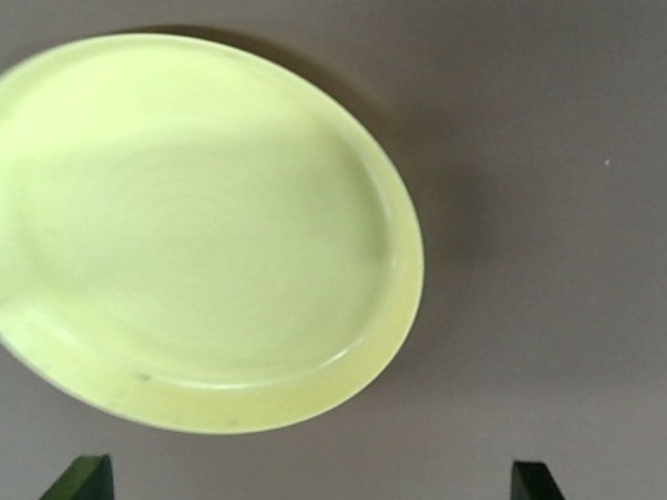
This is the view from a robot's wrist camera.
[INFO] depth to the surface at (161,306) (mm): 300
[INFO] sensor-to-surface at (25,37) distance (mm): 239
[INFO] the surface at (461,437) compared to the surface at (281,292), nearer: surface at (281,292)
